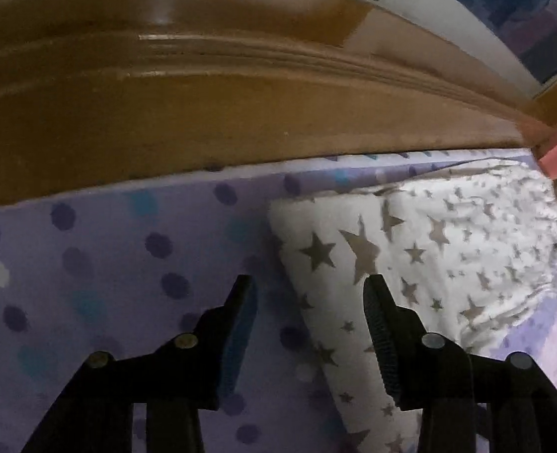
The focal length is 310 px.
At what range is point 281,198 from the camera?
0.173 m

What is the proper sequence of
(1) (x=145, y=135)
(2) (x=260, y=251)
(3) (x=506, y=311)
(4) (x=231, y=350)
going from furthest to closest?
(3) (x=506, y=311)
(2) (x=260, y=251)
(1) (x=145, y=135)
(4) (x=231, y=350)

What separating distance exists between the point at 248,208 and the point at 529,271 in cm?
36.6

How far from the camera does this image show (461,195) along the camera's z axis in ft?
0.869

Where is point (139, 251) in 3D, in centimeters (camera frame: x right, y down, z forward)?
(-6.4, 1.2, 12.9)

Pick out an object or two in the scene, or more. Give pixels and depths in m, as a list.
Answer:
- soft white pillow [416,261]: 0.197 m
- glossy wooden headboard [162,78]: 0.088 m
- lilac bed sheet [78,267]: 0.114 m

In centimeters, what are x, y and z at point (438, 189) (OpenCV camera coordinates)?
(14.3, -3.2, 24.6)

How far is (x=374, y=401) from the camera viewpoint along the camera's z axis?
142 millimetres

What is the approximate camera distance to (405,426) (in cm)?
14.0

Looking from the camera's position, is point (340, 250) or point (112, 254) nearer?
point (112, 254)

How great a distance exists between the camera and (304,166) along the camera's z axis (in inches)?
7.43

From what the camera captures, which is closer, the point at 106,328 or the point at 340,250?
the point at 106,328

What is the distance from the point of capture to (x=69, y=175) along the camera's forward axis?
11.0 cm

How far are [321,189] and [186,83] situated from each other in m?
0.114

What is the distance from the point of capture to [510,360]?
59 mm

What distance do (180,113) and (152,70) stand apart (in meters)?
0.026

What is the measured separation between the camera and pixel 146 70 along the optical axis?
0.271 ft

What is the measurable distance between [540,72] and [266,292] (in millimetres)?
726
